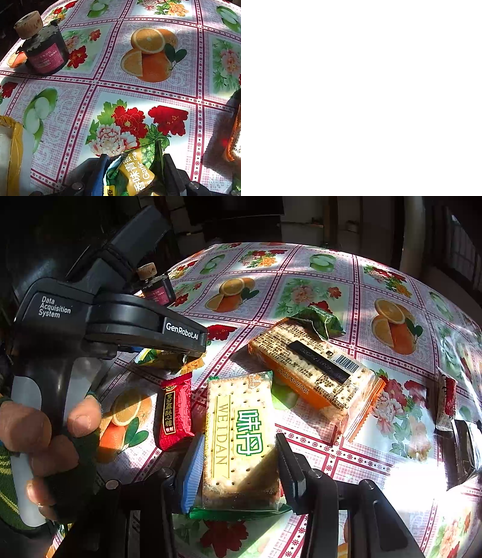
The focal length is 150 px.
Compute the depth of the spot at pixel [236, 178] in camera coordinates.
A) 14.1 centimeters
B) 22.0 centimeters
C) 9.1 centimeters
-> C) 9.1 centimeters
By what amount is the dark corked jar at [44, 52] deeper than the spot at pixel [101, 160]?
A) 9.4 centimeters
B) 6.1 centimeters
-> B) 6.1 centimeters
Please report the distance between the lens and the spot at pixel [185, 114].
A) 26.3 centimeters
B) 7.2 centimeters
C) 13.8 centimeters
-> C) 13.8 centimeters
